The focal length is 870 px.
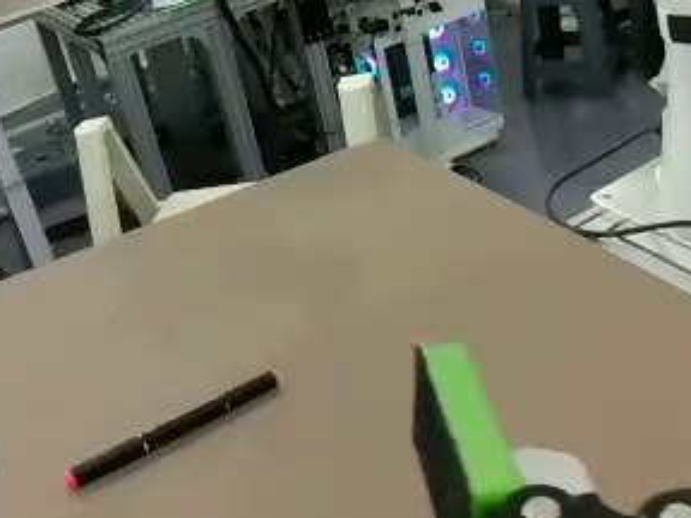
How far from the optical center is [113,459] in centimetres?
45.9

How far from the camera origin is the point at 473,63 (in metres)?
3.013

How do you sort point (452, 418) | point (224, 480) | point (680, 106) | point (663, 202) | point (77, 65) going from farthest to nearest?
point (77, 65) → point (663, 202) → point (680, 106) → point (224, 480) → point (452, 418)

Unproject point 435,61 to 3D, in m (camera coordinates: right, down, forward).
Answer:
(0.311, -0.649, 2.851)

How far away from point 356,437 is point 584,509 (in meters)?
0.352

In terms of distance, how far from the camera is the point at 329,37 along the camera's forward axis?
8.643ft

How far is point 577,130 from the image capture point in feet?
9.726

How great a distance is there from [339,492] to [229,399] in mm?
98

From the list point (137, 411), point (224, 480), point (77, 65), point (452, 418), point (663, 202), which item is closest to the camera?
point (452, 418)

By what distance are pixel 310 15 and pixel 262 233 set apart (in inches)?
78.71

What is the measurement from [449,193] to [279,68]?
217.0 centimetres

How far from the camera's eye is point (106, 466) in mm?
458

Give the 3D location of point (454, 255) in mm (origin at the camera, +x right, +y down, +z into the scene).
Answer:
(75, -2, 595)

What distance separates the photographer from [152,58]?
282.5cm

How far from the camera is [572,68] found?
10.759ft

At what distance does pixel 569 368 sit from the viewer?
472mm

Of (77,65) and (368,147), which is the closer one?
(368,147)

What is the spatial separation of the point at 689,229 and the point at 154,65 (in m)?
2.347

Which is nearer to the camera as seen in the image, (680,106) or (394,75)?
(680,106)

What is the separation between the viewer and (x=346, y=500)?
41.8cm

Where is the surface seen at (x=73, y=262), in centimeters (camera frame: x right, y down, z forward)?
(-22.1, 0.5, 68.8)

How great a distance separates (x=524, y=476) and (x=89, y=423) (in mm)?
427

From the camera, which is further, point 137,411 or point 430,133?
point 430,133
